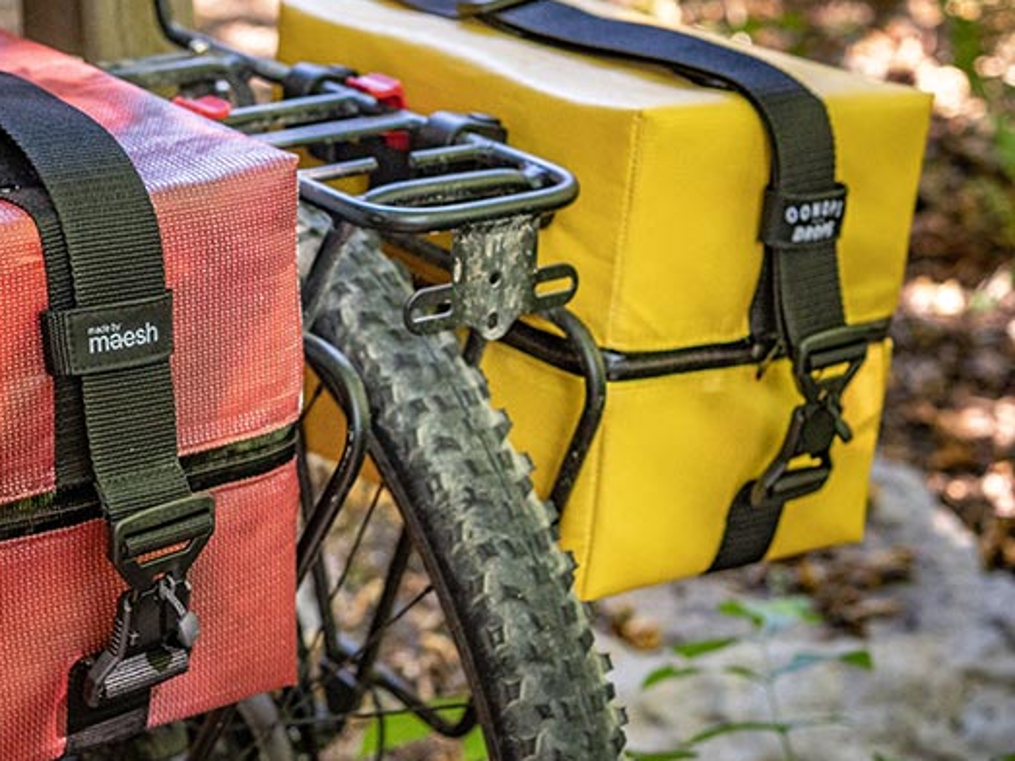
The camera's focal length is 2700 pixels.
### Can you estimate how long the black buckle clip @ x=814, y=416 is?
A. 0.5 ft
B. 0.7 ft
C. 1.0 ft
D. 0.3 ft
D. 0.3 ft

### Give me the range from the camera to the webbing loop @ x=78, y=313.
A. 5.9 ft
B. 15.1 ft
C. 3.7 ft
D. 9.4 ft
C. 3.7 ft

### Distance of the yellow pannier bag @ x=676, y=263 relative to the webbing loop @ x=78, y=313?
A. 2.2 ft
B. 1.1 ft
B. 1.1 ft

